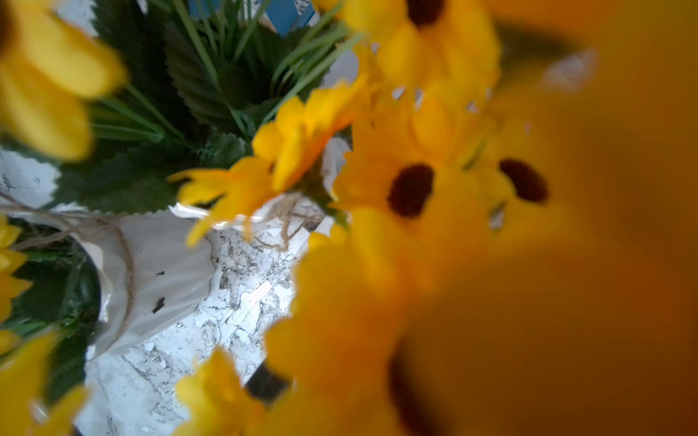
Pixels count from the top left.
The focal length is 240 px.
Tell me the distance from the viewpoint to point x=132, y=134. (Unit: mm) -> 84mm
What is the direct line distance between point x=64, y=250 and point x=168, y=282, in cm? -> 5.0cm
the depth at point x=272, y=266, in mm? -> 202mm
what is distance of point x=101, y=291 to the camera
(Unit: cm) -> 13.0cm
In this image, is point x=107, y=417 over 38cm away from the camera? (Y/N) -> N
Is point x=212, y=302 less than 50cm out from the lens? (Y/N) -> Y
